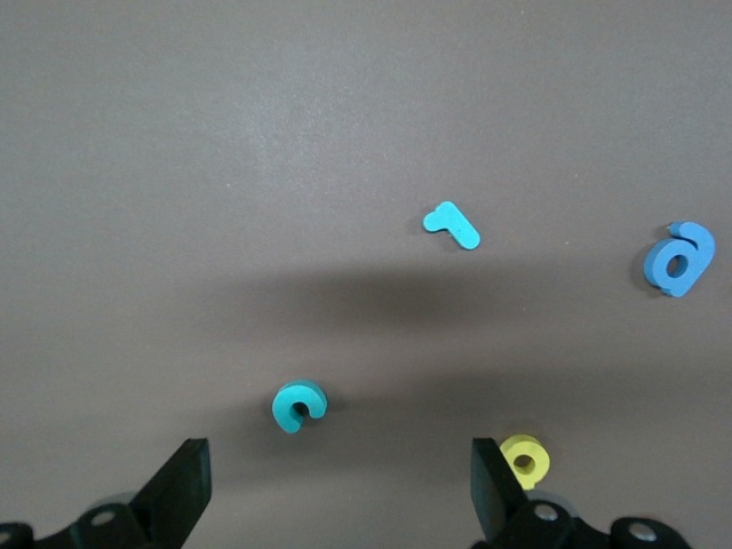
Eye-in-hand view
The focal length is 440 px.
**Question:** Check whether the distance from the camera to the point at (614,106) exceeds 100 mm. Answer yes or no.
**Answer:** yes

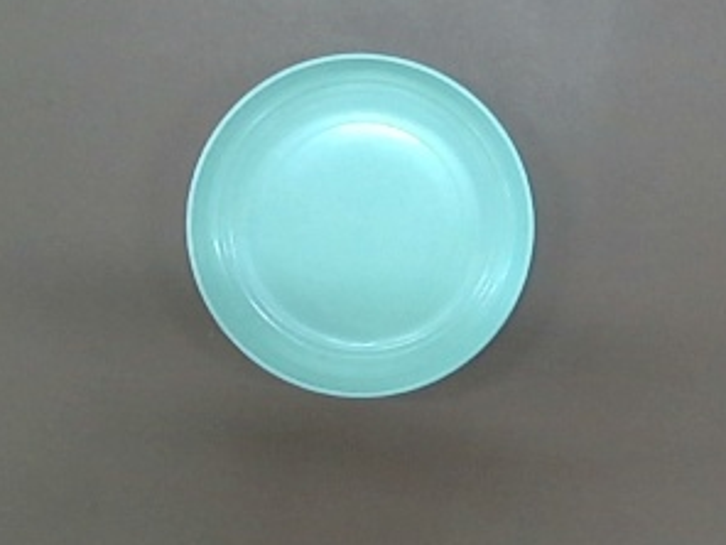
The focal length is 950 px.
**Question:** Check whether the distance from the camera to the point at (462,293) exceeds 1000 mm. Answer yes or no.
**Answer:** no

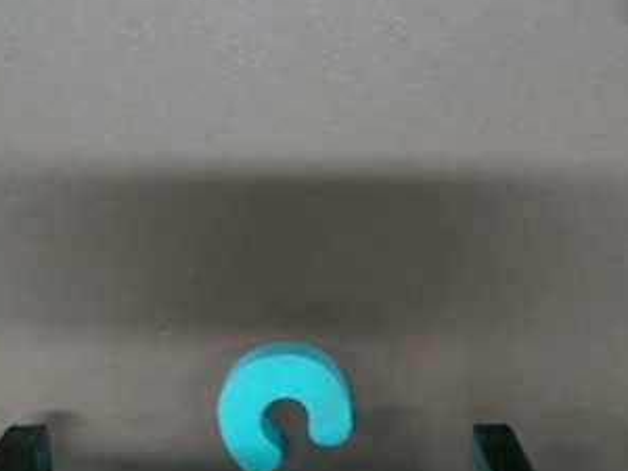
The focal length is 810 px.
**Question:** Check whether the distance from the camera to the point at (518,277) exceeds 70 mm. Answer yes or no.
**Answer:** yes

